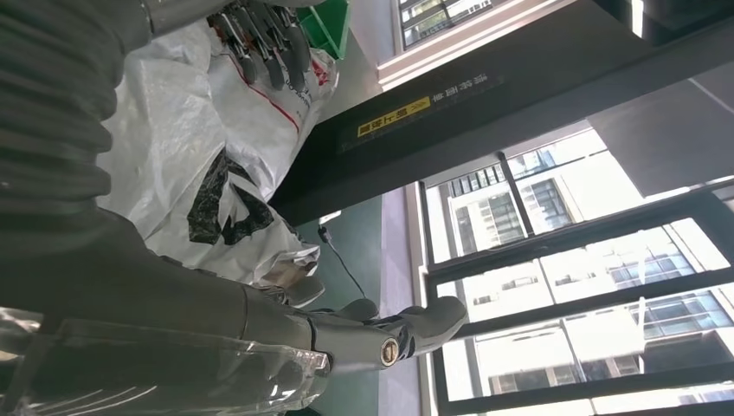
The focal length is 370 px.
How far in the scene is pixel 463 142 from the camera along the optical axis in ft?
1.058

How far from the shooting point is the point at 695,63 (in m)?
0.270

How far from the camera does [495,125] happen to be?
0.310 metres

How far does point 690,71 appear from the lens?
0.274 meters

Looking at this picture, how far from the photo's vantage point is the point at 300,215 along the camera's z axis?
388 mm

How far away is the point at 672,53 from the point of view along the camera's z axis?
266 millimetres

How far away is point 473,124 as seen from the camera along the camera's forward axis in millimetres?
317

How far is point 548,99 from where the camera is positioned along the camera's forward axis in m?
0.294
